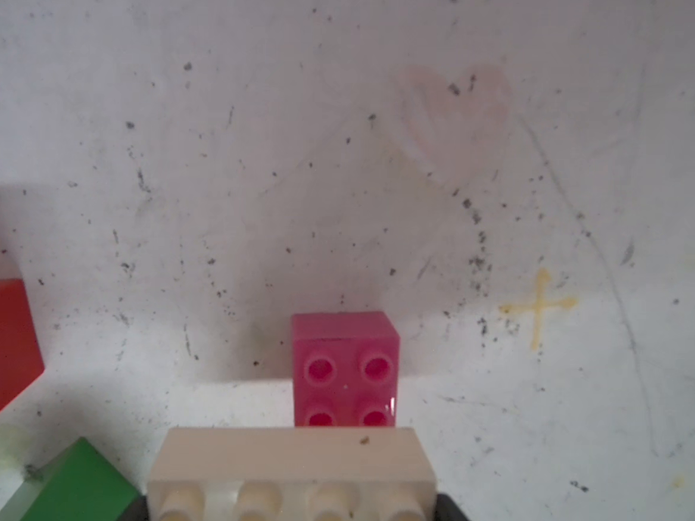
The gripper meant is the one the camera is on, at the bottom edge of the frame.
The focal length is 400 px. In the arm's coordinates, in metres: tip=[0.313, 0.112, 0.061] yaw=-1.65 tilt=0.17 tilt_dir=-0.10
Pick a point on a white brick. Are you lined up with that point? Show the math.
White brick: pixel (291, 520)
Where the gripper would land: (295, 512)
Gap right in the image ≈ 0.000 m
Gap up in the image ≈ 0.006 m
Image right, in the arm's axes = (cos(yaw), sin(yaw)) = (cos(-1.65), sin(-1.65)) = (-0.079, -0.997)
Image up, in the arm's axes = (-sin(yaw), cos(yaw)) = (0.997, -0.079)
Move = gap right · image right + gap up · image up = 0.000 · (-0.079, -0.997) + 0.006 · (0.997, -0.079) = (0.006, 0.000) m
Target = tip + move = (0.313, 0.112) + (0.006, 0.000) = (0.319, 0.112) m
Length of the move = √(0.006² + 0.000²) = 0.006 m
Lined up (within 0.02 m)? 0.006 < 0.02, so yes
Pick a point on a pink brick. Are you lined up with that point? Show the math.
Pink brick: pixel (344, 365)
Where the gripper would land: (295, 512)
Gap right in the image ≈ 0.014 m
Gap up in the image ≈ 0.022 m
Image right, in the arm's axes = (cos(yaw), sin(yaw)) = (cos(-1.65), sin(-1.65)) = (-0.079, -0.997)
Image up, in the arm's axes = (-sin(yaw), cos(yaw)) = (0.997, -0.079)
Move = gap right · image right + gap up · image up = 0.014 · (-0.079, -0.997) + 0.022 · (0.997, -0.079) = (0.021, -0.016) m
Target = tip + move = (0.313, 0.112) + (0.021, -0.016) = (0.334, 0.096) m
Length of the move = √(0.021² + (-0.016)²) = 0.026 m
Lined up (within 0.02 m)? 0.026 ≥ 0.02, so no
